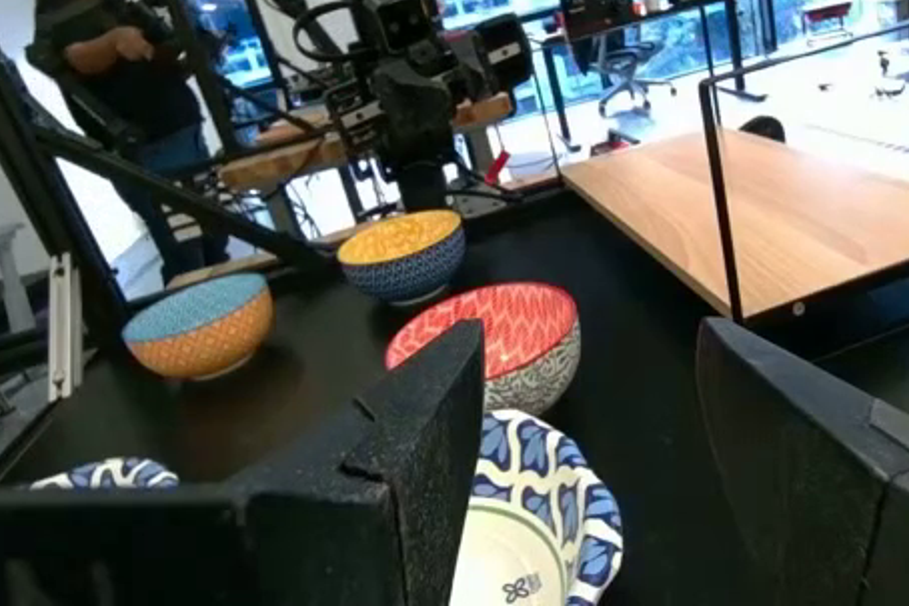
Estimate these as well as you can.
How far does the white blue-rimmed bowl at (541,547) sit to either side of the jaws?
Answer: left by 1.3 centimetres
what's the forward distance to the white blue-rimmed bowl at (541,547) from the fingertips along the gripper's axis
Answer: approx. 13.3 centimetres
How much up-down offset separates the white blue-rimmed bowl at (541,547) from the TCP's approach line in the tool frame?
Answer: down by 17.9 centimetres
